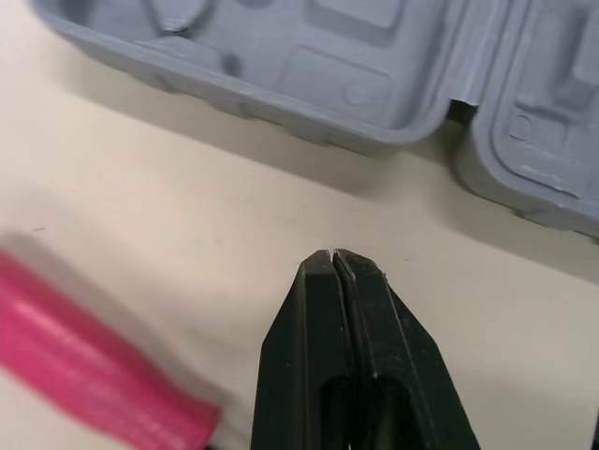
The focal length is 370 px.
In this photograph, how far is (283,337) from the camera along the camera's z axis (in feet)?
0.217

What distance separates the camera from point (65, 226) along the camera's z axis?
11.2 centimetres

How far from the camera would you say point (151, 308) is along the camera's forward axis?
10.9 cm

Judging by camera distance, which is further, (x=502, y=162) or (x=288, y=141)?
(x=288, y=141)

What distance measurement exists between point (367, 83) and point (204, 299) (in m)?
0.082

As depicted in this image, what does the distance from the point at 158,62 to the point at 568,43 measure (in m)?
0.119

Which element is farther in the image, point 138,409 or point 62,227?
point 62,227

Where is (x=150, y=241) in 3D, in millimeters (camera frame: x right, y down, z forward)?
(-47, 5, 112)

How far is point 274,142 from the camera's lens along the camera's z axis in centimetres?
11.5

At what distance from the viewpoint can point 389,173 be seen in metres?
0.114

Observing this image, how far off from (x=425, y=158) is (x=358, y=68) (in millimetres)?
34

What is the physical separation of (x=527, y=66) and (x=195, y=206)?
108 millimetres

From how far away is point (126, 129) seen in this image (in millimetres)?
115

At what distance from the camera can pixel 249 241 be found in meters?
0.111

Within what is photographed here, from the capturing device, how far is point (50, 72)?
116mm

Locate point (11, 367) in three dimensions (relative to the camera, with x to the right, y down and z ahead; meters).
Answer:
(-0.074, 0.035, 0.091)

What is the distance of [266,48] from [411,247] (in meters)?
0.076

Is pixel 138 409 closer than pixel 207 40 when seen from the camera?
Yes

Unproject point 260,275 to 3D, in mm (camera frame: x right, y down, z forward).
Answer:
(-13, 14, 110)

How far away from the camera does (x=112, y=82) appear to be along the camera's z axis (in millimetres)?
117

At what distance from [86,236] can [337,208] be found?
7.7 cm
